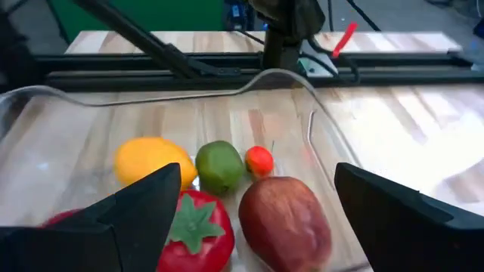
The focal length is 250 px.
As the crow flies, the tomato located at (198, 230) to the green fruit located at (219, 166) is 7.2 cm.
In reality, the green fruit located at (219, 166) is 4.3 cm wide.
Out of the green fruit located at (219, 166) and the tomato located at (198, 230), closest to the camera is the tomato.
